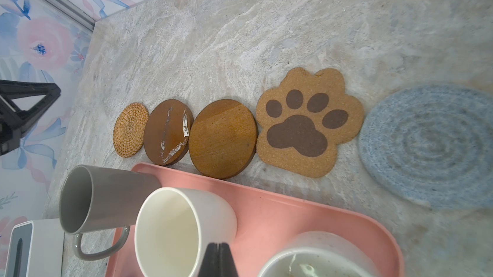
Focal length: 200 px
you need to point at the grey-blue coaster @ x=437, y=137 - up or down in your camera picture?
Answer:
up
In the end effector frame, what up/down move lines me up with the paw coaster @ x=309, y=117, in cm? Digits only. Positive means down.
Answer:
-0.7
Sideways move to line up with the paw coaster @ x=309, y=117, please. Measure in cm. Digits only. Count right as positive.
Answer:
+11.0
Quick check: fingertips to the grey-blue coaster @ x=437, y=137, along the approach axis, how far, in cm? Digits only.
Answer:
9.3
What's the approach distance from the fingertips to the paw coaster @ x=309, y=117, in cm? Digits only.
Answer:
15.5
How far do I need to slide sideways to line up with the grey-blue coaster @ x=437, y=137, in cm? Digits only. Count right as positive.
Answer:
+19.5
